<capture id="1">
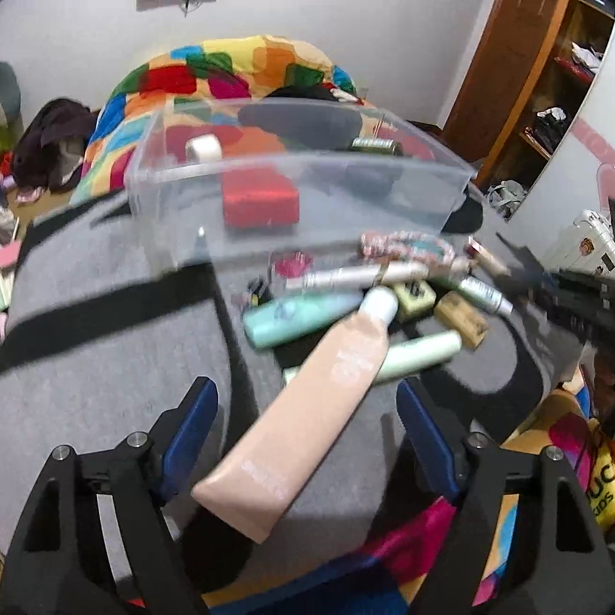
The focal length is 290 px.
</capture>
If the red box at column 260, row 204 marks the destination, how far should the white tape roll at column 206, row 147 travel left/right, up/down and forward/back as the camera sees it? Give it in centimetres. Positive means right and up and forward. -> [6.5, -8.4, -6.0]
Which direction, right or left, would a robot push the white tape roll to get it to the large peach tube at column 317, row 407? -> right
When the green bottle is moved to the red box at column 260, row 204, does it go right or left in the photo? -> left
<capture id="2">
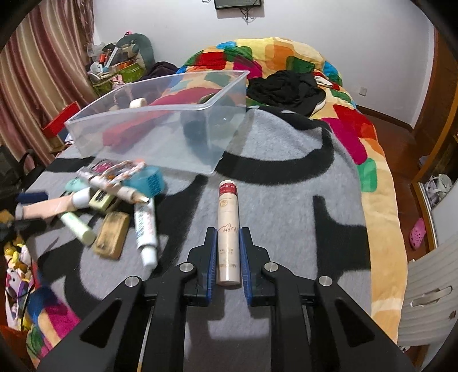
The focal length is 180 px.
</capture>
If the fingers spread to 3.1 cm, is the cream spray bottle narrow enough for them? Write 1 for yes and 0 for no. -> 1
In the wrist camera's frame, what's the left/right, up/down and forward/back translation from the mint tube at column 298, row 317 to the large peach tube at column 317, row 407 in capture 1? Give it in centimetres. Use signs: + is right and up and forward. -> [0.9, -3.6, -4.0]
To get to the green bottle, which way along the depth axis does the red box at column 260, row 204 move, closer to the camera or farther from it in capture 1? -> farther
